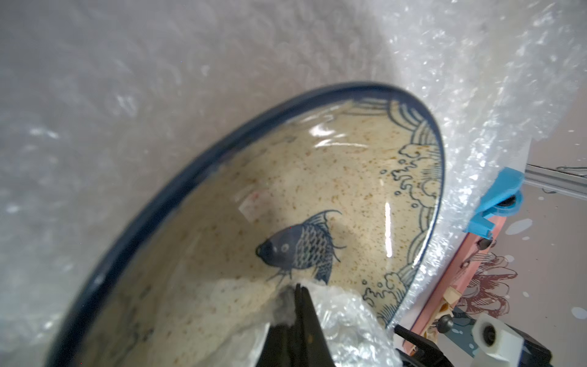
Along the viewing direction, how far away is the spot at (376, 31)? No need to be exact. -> 10 cm.
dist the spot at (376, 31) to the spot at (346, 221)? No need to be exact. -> 9 cm.
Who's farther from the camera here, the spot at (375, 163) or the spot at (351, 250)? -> The spot at (351, 250).
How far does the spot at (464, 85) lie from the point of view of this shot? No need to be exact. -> 14 cm.
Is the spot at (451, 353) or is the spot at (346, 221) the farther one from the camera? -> The spot at (451, 353).
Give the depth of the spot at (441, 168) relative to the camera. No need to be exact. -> 11 cm.
